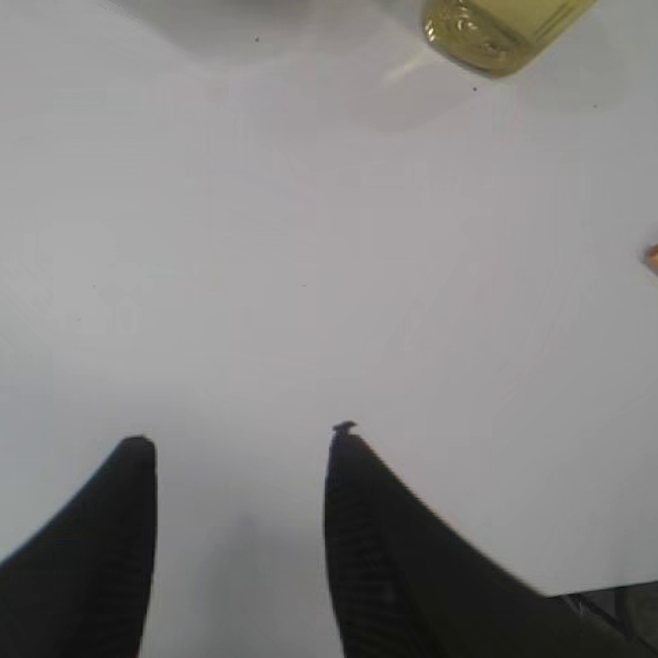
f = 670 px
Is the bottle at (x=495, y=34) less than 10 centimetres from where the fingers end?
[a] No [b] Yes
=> [a]
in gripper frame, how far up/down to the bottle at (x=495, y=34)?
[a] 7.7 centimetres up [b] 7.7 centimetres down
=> [a]
